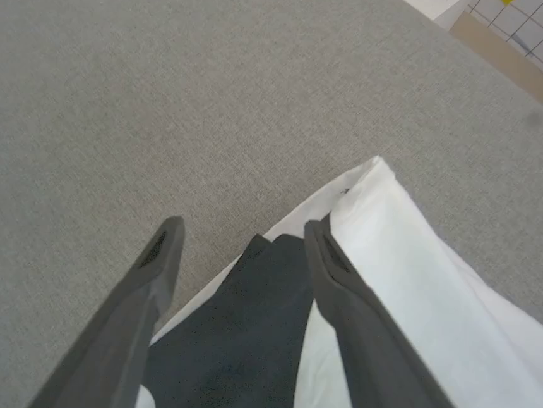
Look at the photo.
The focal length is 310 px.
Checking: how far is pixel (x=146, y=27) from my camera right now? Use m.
0.258 m.
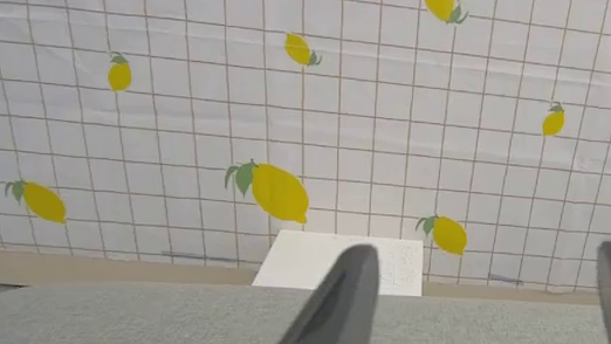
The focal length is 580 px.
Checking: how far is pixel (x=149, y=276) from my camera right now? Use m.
1.009 m.
